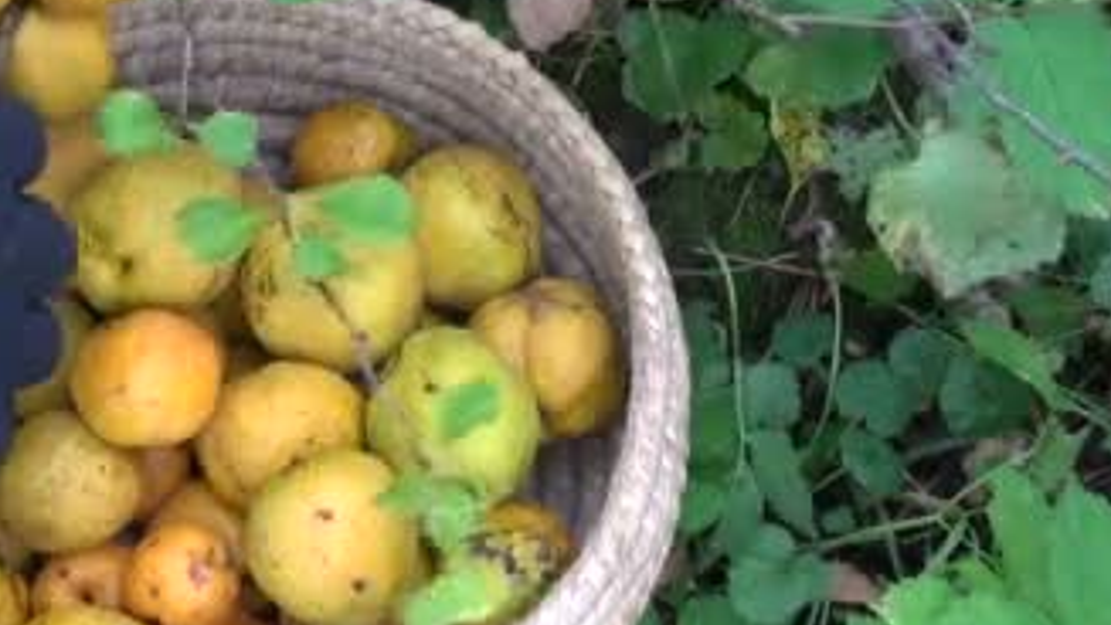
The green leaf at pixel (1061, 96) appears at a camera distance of 114 cm.
